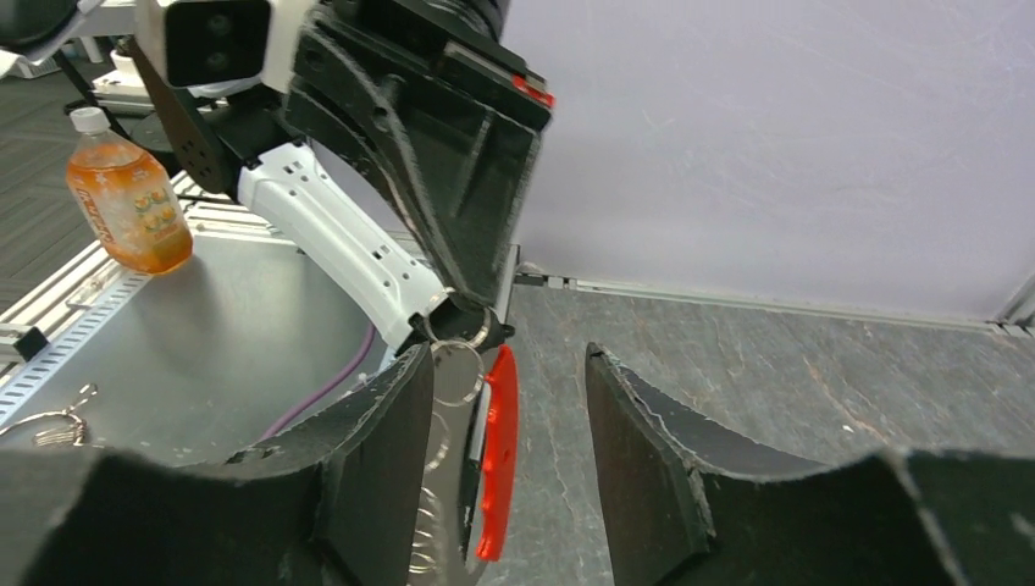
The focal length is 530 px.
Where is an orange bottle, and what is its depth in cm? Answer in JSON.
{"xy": [116, 177], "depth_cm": 58.9}
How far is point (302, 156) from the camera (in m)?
0.451
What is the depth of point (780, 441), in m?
0.541
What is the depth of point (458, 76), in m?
0.207
